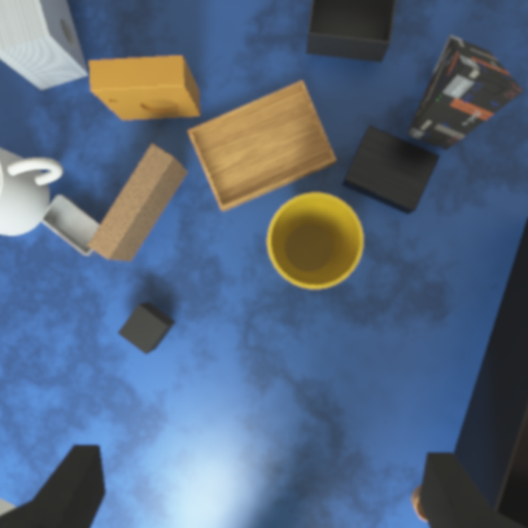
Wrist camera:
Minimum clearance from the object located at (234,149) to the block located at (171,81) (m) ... 0.014
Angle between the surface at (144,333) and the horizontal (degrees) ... 0
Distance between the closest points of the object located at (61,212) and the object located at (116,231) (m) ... 0.007
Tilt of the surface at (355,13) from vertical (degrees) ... 90
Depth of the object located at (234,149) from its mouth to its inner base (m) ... 0.011
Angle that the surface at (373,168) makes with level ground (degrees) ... 0
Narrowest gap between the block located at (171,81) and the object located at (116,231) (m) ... 0.046
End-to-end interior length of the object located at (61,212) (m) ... 0.060
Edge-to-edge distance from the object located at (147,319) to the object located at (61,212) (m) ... 0.076
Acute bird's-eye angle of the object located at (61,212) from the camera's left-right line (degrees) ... 38
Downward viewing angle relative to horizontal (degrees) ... 87
